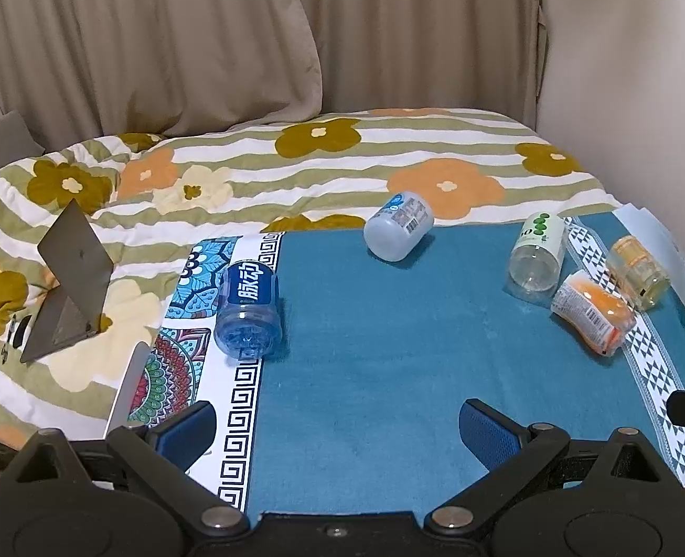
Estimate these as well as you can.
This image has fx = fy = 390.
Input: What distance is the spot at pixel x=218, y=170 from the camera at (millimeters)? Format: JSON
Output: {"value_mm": 1116}
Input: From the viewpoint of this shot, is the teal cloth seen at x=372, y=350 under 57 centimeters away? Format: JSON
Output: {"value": true}
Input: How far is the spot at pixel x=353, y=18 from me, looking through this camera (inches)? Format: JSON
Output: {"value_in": 47.4}
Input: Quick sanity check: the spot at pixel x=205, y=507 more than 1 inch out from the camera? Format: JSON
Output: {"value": true}
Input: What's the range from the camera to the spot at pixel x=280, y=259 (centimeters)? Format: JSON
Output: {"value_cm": 50.0}
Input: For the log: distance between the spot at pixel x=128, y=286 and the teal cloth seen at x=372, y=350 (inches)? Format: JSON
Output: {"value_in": 25.2}
